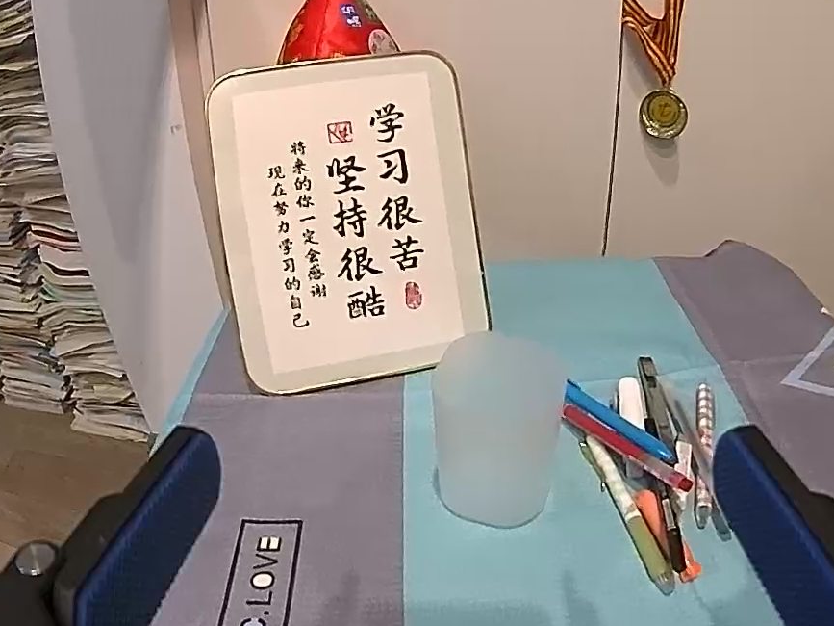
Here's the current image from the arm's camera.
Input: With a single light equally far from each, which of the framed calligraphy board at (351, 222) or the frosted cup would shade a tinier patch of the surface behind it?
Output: the frosted cup
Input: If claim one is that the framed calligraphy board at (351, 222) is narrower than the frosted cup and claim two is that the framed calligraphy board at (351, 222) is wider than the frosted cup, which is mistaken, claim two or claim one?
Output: claim one
